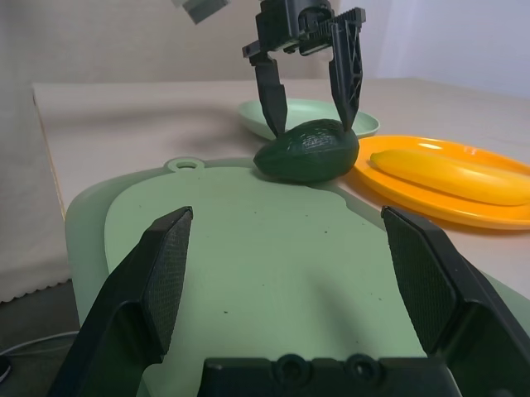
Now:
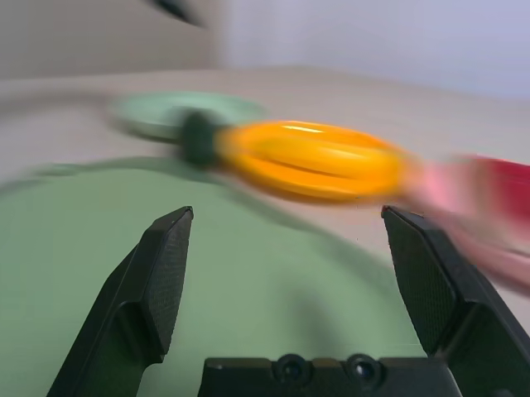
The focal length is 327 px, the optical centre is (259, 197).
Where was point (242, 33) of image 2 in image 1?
hidden
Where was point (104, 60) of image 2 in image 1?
[221, 70]
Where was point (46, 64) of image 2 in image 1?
[174, 73]
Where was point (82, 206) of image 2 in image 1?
[220, 201]
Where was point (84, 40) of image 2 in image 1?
[206, 52]
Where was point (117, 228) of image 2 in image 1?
[252, 225]
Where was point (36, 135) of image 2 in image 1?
[175, 134]
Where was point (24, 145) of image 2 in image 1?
[167, 141]
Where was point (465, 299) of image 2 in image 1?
on the gripper
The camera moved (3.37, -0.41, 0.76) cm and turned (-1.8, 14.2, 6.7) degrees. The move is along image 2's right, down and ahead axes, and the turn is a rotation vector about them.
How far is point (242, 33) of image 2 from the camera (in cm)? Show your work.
Same point in image 1: hidden, so can't triangulate
Estimated depth ≈ 116.1 cm
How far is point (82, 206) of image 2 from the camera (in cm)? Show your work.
Same point in image 1: (220, 201)
Lens distortion: small
Without the rotation = (220, 201) rotated by (1.8, -14.2, -6.7) degrees = (134, 200)
Disparity in x = 134 - 82 = 52 px
Pixels from centre = 134 - 259 = -125 px
Depth = (focal length · move right - pixels from centre · move ahead) / disparity = (327 · 3.37 - (-125) · 0.76) / 52 = (1101.99 - (-95)) / 52 = 1196.99 / 52 = 23.0 cm
